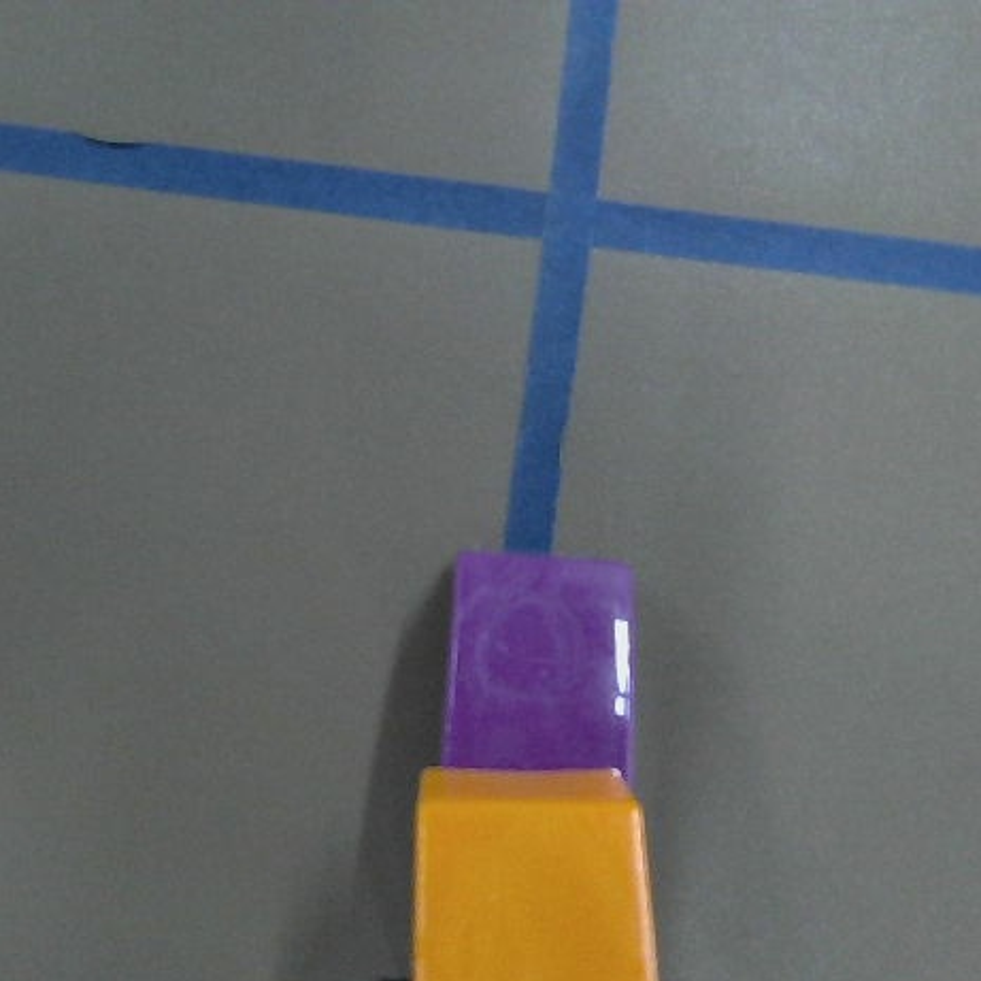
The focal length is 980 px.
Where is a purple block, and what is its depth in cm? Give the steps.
Location: (541, 626)
Opposite edges: (449, 658), (631, 669)
Span in the image = sqrt((631 - 449)^2 + (669 - 658)^2) = 182 px
Real span: about 3.3 cm
Distance from the camera = focal length * real span / span in the image = 980 * 3.3 / 182 = 17.8 cm
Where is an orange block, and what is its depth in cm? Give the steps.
Location: (533, 930)
Opposite edges: (416, 894), (647, 894)
Span in the image = 647 - 416 = 231 px
Real span: about 3.2 cm
Distance from the camera = focal length * real span / span in the image = 980 * 3.2 / 231 = 13.6 cm
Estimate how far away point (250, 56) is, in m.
0.204
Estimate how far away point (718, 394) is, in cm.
20.0
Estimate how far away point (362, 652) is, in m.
0.197
